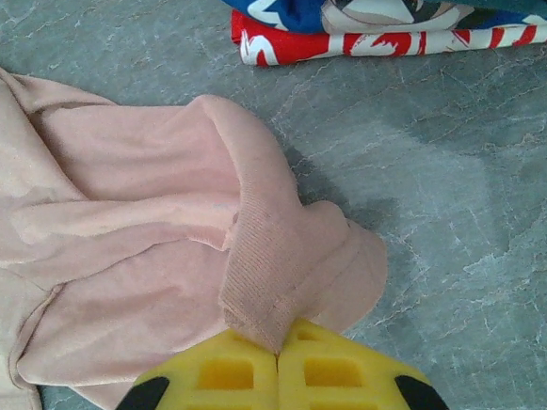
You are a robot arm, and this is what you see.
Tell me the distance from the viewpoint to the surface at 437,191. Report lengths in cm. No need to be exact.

Looks like 24 centimetres.

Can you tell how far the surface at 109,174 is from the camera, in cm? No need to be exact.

It's 29 centimetres away.

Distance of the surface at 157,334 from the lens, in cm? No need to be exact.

Roughly 28 centimetres from the viewpoint.

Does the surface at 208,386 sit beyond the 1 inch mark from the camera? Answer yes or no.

yes

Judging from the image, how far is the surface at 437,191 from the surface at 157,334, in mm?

They're about 225 millimetres apart.

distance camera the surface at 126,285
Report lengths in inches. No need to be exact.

About 12 inches.

